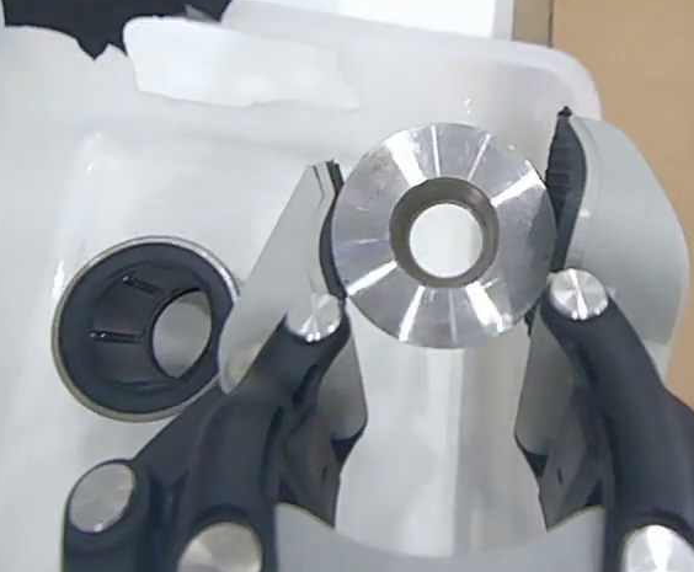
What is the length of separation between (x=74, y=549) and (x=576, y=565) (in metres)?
0.055

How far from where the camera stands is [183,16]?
17.5 centimetres

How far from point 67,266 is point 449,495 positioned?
0.584 feet

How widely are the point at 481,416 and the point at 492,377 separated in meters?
0.018

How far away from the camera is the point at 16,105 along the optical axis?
0.250 m

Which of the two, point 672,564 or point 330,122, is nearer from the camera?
point 672,564

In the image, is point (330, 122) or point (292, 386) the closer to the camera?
point (292, 386)

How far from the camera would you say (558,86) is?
0.175 meters

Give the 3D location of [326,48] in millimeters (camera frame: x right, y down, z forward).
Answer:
(-8, -73, 180)

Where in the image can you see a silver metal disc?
(444, 258)

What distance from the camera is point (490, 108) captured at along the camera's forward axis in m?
0.204

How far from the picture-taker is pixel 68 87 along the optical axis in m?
0.234

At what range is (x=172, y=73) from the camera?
212 millimetres

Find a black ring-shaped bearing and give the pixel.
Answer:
(143, 327)

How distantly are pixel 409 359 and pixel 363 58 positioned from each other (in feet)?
0.426

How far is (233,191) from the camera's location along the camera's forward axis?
0.265m

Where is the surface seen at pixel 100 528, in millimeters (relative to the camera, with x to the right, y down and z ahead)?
(-27, 27, 79)

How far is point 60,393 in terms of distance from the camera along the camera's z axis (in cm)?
25.6
